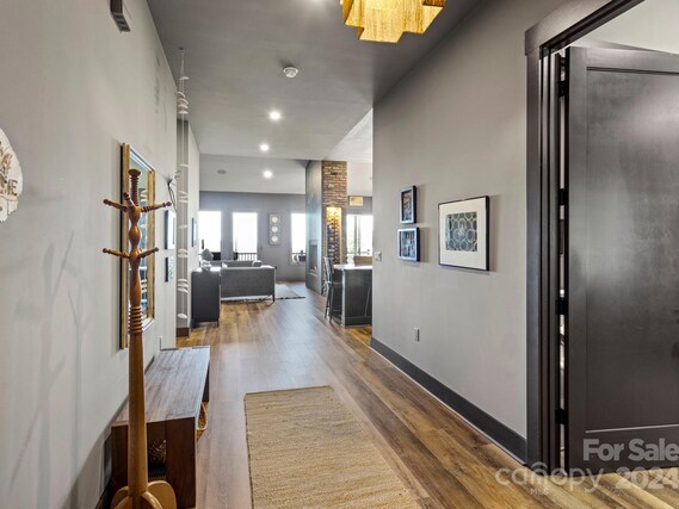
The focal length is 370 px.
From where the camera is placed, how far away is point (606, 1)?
5.86 feet

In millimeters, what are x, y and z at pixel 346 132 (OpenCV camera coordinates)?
(102, -1883, 5751)

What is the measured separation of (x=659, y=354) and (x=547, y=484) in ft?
3.32

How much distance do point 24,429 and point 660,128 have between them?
10.9ft

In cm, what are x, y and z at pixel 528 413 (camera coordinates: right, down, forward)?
(112, 94, 226)

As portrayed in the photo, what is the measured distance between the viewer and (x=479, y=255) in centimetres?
266

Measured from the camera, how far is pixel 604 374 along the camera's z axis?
7.24 feet

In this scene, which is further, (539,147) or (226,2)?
(226,2)

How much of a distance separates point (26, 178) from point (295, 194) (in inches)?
488

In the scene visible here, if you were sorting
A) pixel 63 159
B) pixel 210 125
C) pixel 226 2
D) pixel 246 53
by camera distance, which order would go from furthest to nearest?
pixel 210 125 > pixel 246 53 > pixel 226 2 > pixel 63 159

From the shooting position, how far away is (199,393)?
2194 millimetres

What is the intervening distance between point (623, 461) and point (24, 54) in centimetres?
337

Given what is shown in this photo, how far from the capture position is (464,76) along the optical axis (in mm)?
2846

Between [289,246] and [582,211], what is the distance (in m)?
11.6

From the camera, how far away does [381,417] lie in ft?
9.39

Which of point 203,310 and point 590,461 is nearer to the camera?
point 590,461

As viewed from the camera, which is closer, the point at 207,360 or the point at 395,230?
the point at 207,360

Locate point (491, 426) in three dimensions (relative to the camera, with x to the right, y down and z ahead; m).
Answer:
(1.02, 1.16, 2.56)

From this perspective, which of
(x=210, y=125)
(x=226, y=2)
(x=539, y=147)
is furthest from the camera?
(x=210, y=125)

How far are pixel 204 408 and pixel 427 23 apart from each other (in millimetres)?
3060

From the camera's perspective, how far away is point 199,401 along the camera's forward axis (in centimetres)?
210

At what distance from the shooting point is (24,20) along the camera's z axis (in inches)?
42.9

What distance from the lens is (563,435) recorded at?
2.19 metres
